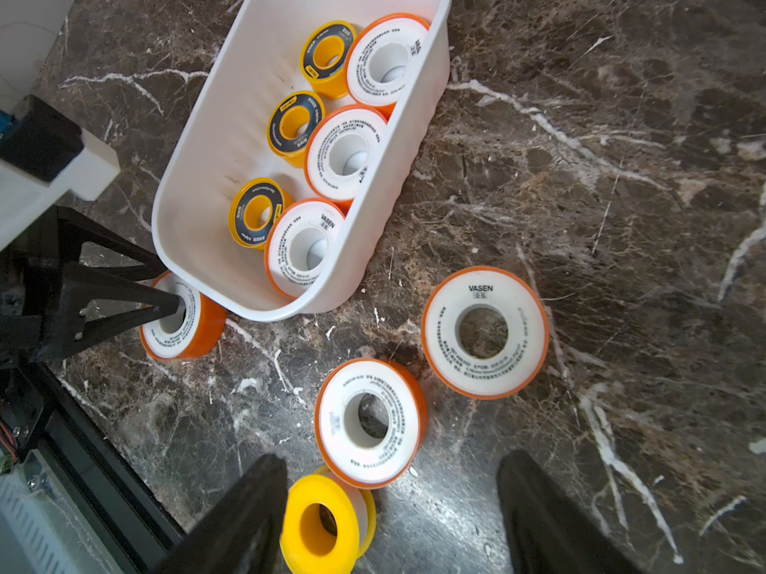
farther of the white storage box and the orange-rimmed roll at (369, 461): the white storage box
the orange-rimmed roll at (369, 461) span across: 0.07 m
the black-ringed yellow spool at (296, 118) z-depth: 0.27 m
